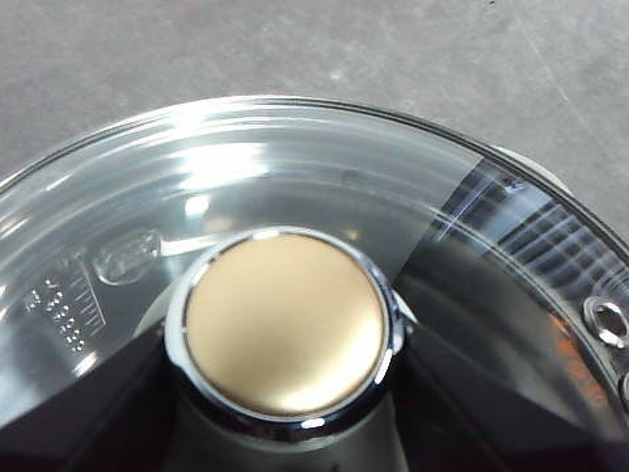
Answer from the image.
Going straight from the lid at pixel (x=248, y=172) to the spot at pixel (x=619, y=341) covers 118 mm.
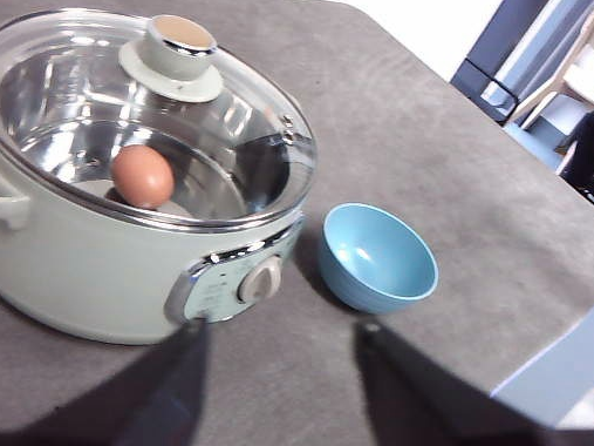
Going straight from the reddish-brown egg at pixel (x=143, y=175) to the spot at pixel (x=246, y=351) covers 158 mm.
